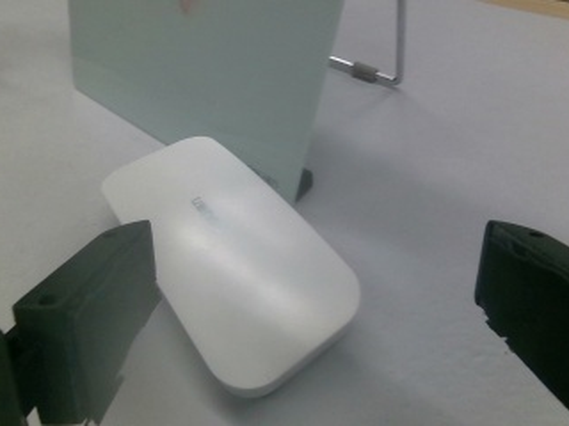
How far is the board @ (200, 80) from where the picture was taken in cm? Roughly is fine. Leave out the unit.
20
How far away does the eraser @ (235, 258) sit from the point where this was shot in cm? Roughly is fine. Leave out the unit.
15
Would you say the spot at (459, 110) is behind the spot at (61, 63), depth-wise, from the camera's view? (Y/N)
N
